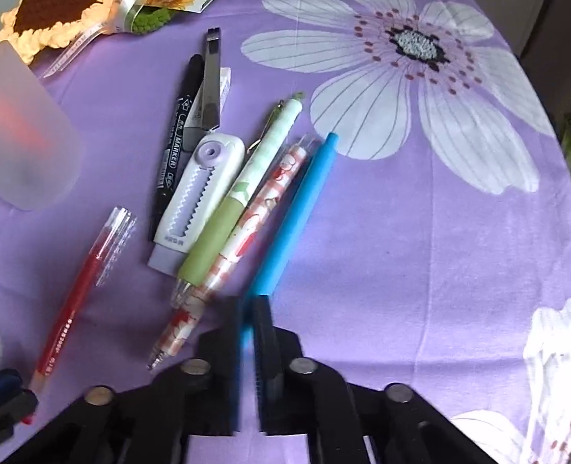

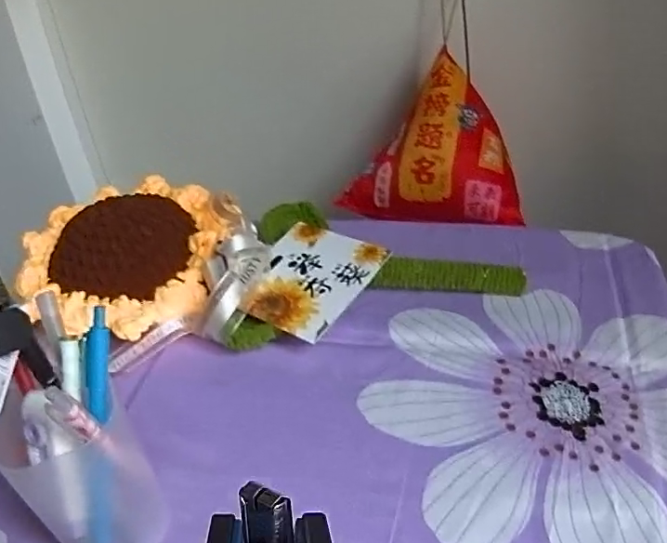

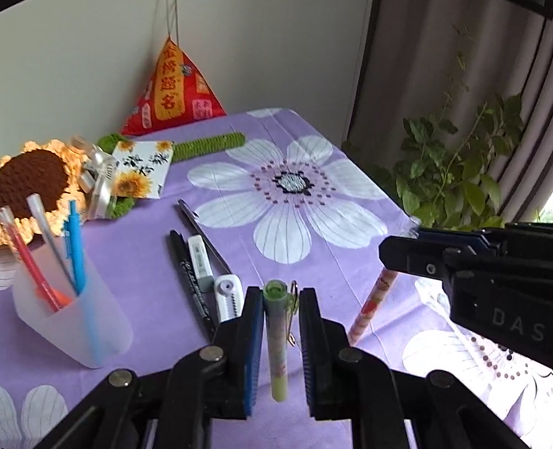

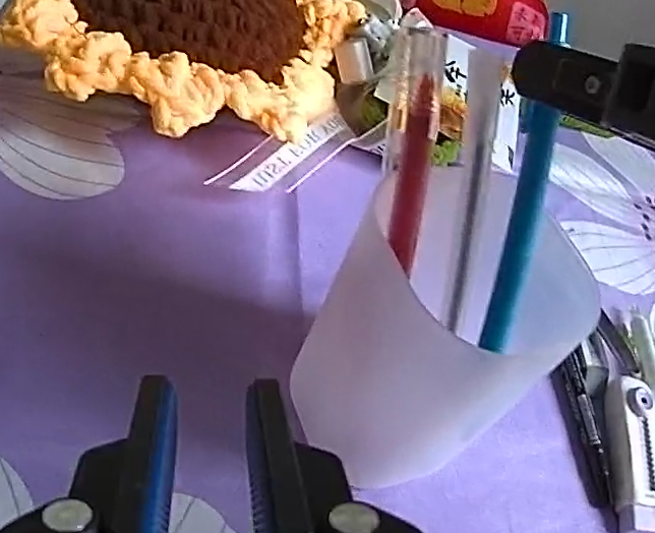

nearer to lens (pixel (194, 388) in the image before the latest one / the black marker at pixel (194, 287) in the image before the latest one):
pixel (194, 388) in the image before the latest one
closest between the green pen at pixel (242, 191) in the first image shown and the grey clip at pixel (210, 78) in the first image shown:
the green pen
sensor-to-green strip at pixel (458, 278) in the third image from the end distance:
43.6 centimeters
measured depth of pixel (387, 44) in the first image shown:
19.9 centimeters
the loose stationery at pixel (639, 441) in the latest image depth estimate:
25.1 centimeters
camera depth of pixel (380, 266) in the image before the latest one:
30.5 centimeters
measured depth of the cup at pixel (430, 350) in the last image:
16.6 centimeters
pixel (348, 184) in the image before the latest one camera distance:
39.7 centimeters
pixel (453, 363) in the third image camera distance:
22.5 centimeters
